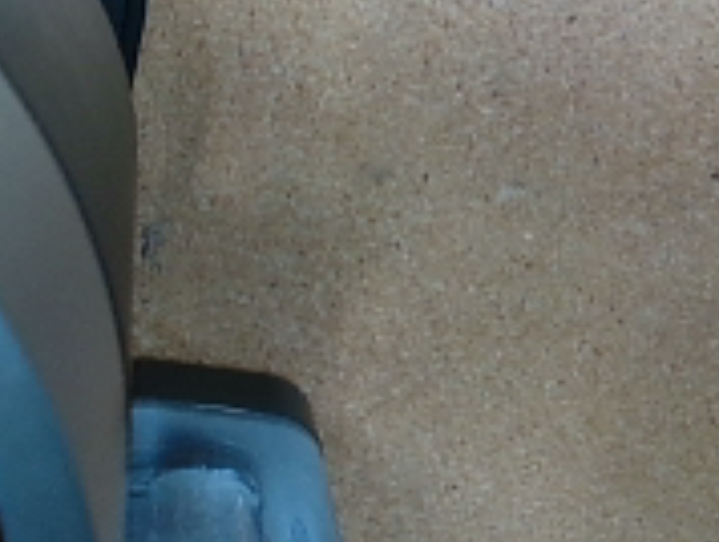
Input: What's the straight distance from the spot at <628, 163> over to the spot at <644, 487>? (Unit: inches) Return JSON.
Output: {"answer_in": 4.9}
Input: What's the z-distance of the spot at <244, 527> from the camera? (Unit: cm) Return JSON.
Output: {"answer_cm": 35.3}
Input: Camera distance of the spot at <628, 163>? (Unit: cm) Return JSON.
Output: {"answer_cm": 40.2}
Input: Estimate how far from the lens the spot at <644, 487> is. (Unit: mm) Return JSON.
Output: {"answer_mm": 451}
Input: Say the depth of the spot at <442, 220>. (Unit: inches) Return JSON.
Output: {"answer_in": 15.8}
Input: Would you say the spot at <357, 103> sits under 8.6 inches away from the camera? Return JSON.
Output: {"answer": false}
